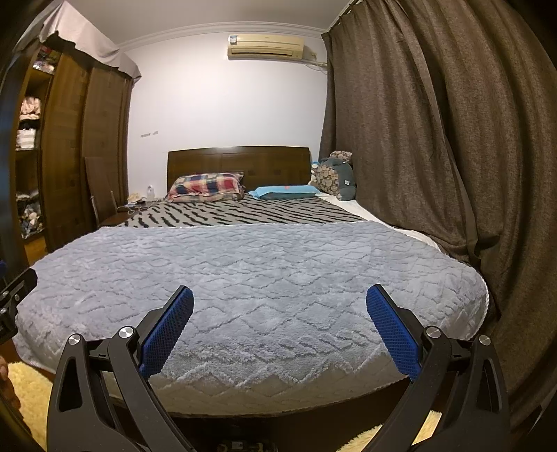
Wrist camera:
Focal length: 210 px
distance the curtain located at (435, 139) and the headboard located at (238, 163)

67.0 inches or so.

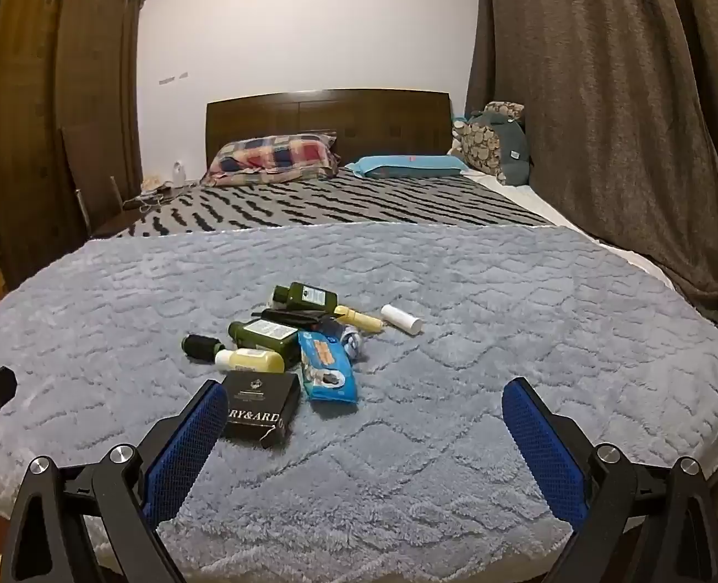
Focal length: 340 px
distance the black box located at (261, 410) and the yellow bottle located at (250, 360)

2.8 inches or so.

